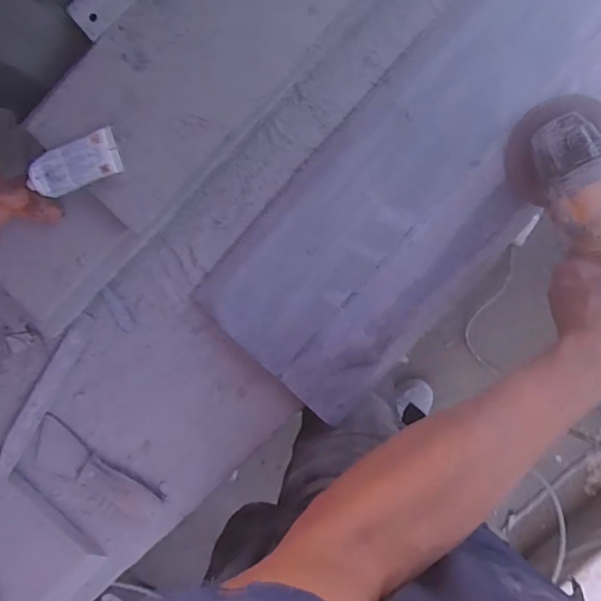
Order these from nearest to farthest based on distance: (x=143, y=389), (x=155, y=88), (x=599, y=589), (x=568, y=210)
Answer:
(x=568, y=210) < (x=155, y=88) < (x=143, y=389) < (x=599, y=589)

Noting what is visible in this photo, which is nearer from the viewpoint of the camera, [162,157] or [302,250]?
[162,157]

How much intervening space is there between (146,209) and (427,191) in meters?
0.29

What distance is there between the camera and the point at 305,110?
57.2cm

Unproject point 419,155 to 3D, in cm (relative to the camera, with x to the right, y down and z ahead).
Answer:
(12.4, -15.1, 54.7)

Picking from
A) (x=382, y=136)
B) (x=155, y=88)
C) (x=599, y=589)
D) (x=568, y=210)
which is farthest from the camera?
(x=599, y=589)

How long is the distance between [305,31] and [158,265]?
289 millimetres

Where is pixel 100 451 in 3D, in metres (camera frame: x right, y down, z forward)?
(-0.240, 0.181, 0.631)

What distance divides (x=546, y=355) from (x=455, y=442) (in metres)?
0.12

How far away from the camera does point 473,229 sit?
1.788 feet

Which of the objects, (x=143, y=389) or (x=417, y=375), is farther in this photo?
(x=417, y=375)

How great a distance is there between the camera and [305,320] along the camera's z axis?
0.58 meters

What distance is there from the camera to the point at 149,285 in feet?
1.97

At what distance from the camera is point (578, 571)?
1.14m

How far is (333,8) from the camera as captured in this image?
1.666ft

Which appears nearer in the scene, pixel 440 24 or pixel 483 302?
pixel 440 24

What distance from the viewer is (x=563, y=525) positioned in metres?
1.21

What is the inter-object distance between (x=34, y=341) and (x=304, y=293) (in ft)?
1.06

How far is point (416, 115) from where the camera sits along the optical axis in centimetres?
54.3

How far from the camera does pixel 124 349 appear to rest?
62.0 cm

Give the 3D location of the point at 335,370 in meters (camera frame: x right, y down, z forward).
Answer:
(0.038, 0.077, 0.579)

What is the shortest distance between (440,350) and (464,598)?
105.5 cm

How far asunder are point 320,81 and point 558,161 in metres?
0.26
